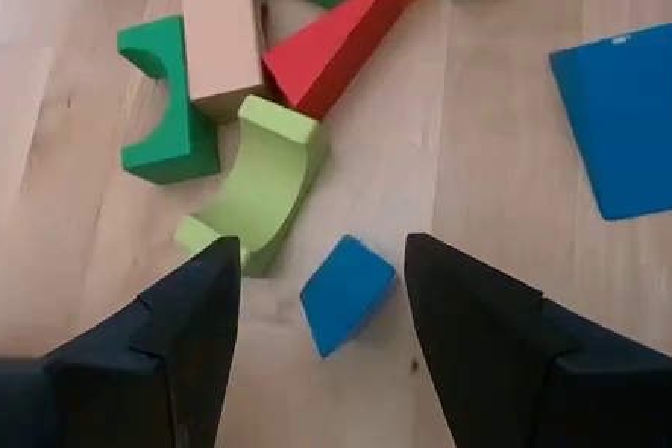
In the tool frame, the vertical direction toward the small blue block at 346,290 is down.
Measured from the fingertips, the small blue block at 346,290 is 5.4 cm away.
